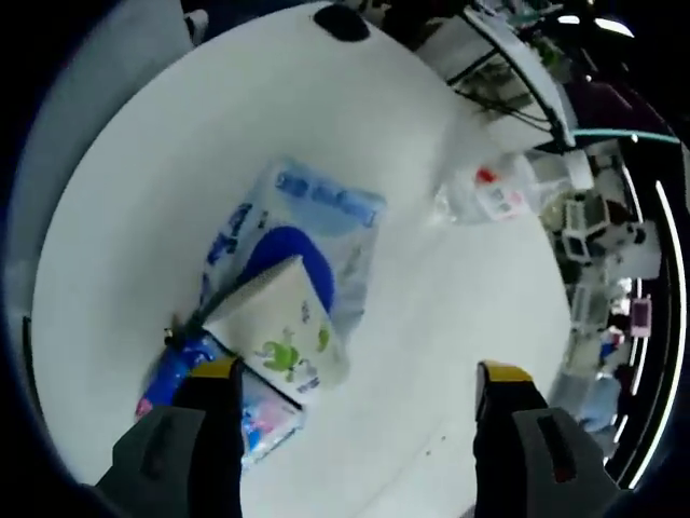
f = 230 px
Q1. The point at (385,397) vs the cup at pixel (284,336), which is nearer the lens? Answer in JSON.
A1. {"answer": "cup at pixel (284,336)"}

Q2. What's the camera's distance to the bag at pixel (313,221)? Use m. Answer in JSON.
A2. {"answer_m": 0.185}

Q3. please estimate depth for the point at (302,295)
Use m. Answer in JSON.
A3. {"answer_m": 0.121}

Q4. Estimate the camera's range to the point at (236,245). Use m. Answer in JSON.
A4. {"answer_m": 0.161}

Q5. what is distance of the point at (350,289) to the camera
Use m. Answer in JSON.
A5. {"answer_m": 0.192}

